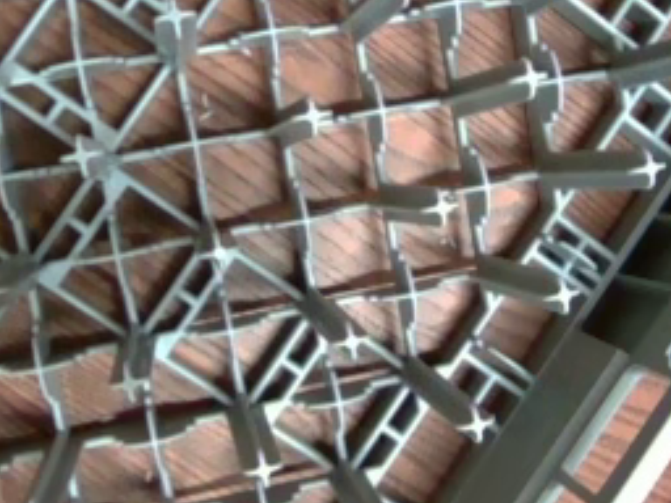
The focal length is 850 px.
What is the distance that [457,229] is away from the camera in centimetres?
36.9

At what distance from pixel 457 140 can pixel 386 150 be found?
3.2 centimetres

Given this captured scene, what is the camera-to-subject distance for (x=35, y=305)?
343mm

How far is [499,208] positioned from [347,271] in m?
0.071

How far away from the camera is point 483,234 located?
368 mm

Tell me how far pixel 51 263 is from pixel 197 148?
75 mm

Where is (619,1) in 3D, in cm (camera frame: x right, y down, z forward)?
(12.4, -10.9, 37.6)

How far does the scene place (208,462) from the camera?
0.363m

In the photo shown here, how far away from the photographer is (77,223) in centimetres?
34.0

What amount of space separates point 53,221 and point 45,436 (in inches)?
3.60

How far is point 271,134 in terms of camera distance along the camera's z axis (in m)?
0.350

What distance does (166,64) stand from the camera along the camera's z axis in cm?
34.4

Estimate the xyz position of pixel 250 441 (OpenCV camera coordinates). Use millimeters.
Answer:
(-35, 78, 348)

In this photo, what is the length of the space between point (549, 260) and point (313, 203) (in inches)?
4.18

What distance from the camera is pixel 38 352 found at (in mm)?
342

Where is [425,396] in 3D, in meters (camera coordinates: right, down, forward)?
(0.036, 0.059, 0.348)

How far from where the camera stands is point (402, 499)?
379mm

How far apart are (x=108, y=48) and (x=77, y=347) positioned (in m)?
0.124
